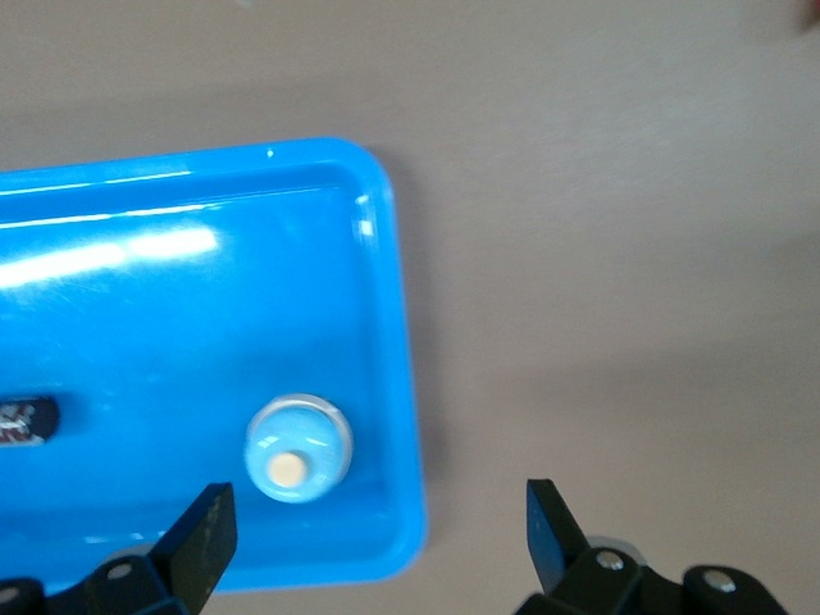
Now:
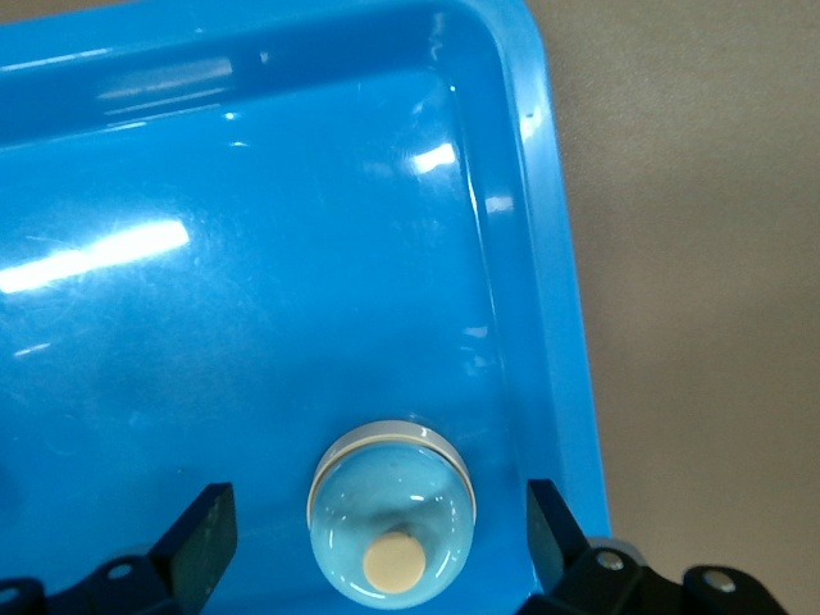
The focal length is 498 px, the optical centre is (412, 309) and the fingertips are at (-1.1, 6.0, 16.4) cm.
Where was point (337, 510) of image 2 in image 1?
[262, 439]
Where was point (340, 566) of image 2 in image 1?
[258, 468]
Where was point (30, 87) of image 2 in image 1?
[116, 192]
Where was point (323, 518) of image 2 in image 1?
[254, 442]
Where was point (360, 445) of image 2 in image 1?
[282, 405]
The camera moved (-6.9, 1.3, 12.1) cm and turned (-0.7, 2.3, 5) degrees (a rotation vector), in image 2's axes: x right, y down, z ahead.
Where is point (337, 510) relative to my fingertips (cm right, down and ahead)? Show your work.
Match in image 1: (262, 439)
Lens distortion: small
Without the rotation = (262, 439) rotated by (0.7, -2.3, -5) degrees = (252, 448)
Disparity in x = 252 - 337 = -85 px
Pixels from centre = 252 - 412 = -160 px
Depth = (focal length * move right - pixels from centre * move ahead) / disparity = (498 * (-6.9) - (-160) * 12.1) / (-85) = (-3436.2 - (-1936)) / (-85) = -1500.2 / (-85) = 17.6 cm
Right of the camera = (x - centre x) * depth / focal length = (337 - 412) * 17.6 / 498 = -2.7 cm
Down from the camera = (y - centre y) * depth / focal length = (510 - 309) * 17.6 / 498 = 7.1 cm
Offset = (right, down, depth) - fingertips = (-2.7, 7.1, 17.6) - (-1.1, 6.0, 16.4) = (-1.6, 1.1, 1.2) cm
Is that point where the fingertips would close? maybe
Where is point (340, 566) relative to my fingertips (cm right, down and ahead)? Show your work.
Match in image 1: (258, 468)
Lens distortion: small
Without the rotation = (258, 468) rotated by (0.7, -2.3, -5) degrees = (251, 477)
Disparity in x = 251 - 340 = -89 px
Pixels from centre = 251 - 412 = -161 px
Depth = (focal length * move right - pixels from centre * move ahead) / disparity = (498 * (-6.9) - (-161) * 12.1) / (-89) = (-3436.2 - (-1948.1)) / (-89) = -1488.1 / (-89) = 16.7 cm
Right of the camera = (x - centre x) * depth / focal length = (340 - 412) * 16.7 / 498 = -2.4 cm
Down from the camera = (y - centre y) * depth / focal length = (566 - 309) * 16.7 / 498 = 8.6 cm
Offset = (right, down, depth) - fingertips = (-2.4, 8.6, 16.7) - (-1.1, 6.0, 16.4) = (-1.3, 2.6, 0.3) cm
Is that point where the fingertips would close? no
